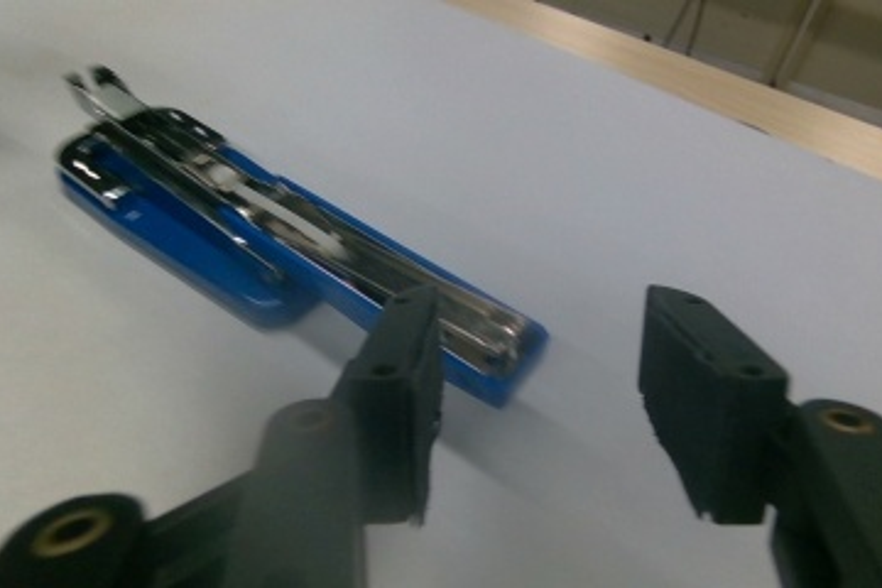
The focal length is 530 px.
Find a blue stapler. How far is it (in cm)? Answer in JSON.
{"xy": [256, 238], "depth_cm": 17.2}
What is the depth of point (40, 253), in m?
0.197
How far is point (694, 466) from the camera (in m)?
0.078
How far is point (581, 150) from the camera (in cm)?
26.2
